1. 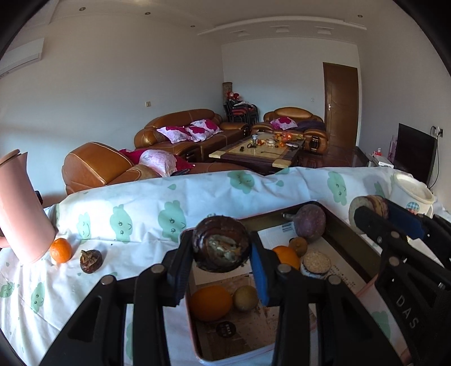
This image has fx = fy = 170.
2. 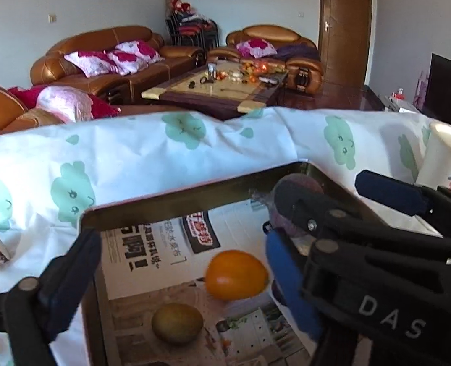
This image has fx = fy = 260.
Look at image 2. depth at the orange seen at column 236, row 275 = 14 cm
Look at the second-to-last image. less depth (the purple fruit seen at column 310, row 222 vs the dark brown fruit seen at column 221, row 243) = the dark brown fruit
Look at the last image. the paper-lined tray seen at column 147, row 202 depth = 18 cm
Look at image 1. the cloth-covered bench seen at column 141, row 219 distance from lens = 25 cm
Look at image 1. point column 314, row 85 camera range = 303 cm
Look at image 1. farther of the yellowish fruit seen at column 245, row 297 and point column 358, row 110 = point column 358, row 110
